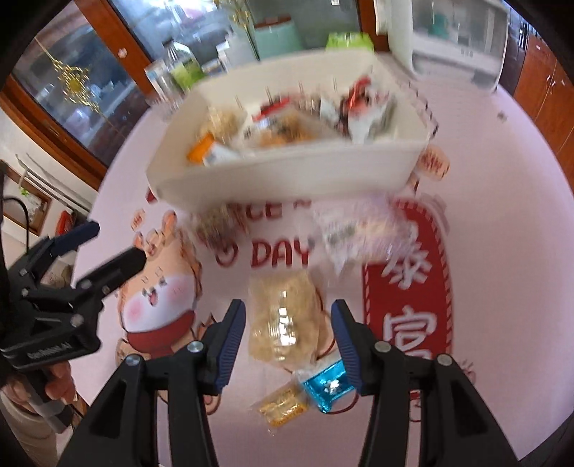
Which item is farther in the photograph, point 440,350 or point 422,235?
point 422,235

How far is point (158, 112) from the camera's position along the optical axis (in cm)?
43.7

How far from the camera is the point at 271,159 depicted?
0.178 metres

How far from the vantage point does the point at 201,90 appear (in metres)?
0.303

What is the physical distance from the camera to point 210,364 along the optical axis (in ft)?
0.232

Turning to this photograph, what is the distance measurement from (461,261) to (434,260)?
36 mm

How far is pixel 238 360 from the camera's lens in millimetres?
204

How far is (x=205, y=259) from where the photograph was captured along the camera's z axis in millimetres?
256

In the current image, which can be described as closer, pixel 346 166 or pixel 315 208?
pixel 346 166

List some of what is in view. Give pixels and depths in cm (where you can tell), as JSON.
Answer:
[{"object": "small yellow packet", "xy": [283, 408], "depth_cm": 16.1}, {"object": "blue foil packet", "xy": [328, 388], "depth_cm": 16.2}, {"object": "beige clear bag", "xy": [283, 316]}, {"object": "white bin", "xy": [287, 176], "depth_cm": 20.4}, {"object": "brownish packet", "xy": [215, 226], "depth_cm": 22.9}, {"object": "clear crinkly packet", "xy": [359, 226]}]

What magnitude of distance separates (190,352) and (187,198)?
213 mm

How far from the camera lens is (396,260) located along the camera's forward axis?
0.662ft

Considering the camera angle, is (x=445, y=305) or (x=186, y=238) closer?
(x=445, y=305)

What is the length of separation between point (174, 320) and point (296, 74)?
41.4 cm

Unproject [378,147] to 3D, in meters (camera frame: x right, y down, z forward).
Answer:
(0.073, -0.080, 0.153)

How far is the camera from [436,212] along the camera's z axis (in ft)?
0.676

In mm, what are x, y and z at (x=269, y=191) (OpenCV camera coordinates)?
(-20, -60, 232)

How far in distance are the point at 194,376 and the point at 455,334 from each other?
0.743 feet
